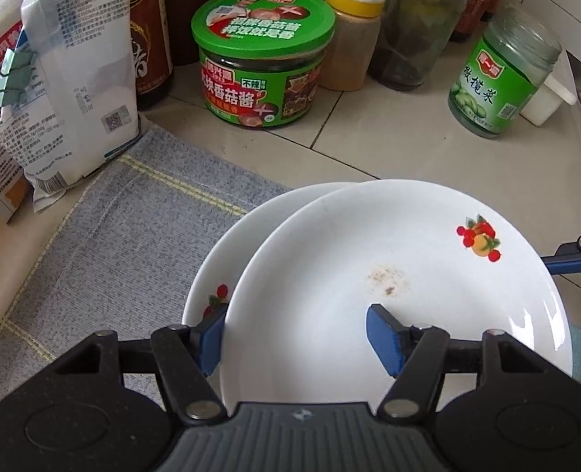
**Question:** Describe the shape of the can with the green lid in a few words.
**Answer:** A short, round cylinder

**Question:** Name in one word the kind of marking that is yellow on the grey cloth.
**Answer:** Stripes

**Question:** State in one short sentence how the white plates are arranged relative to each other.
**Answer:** One plate is partly overlapping the other.

**Question:** What's the distance to the grey cloth located at x=126, y=226 from the camera position?
**Answer:** Approximately 20.4 cm

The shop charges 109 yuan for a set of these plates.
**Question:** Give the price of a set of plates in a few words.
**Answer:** 109 yuan

